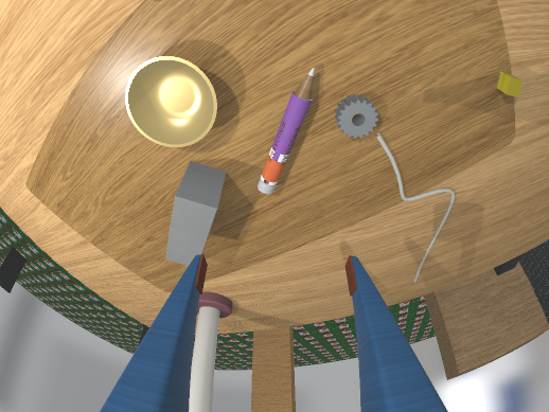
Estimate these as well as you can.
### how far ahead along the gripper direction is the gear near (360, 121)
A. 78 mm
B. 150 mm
B

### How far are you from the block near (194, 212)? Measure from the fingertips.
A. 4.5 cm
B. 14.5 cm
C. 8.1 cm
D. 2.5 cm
B

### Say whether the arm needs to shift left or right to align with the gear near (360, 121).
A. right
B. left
A

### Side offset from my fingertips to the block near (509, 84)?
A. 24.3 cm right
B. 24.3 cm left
A

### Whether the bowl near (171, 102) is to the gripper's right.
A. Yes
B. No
B

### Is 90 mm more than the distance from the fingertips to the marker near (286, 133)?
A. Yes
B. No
B

